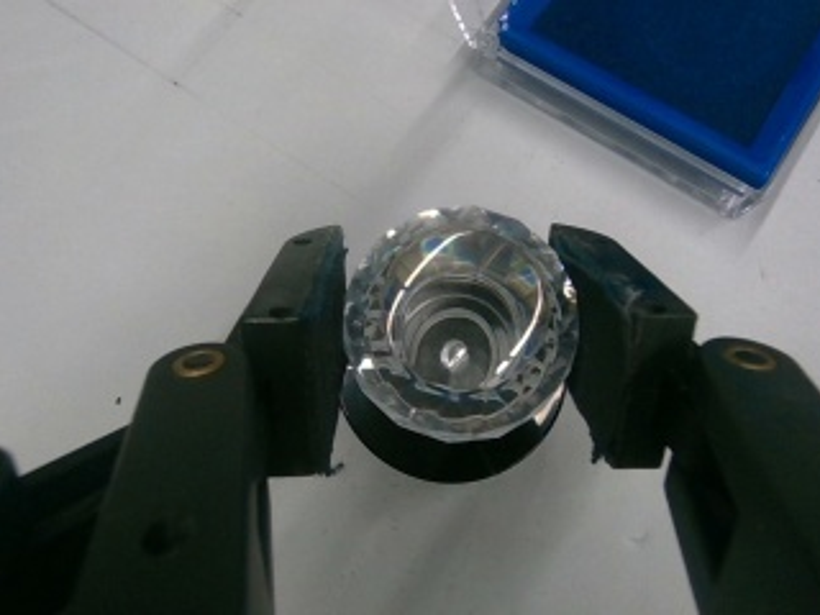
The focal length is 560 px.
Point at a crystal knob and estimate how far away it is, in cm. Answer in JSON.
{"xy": [459, 298], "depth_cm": 9.8}
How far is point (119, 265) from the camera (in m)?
0.154
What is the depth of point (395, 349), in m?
0.095
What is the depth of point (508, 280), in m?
0.097
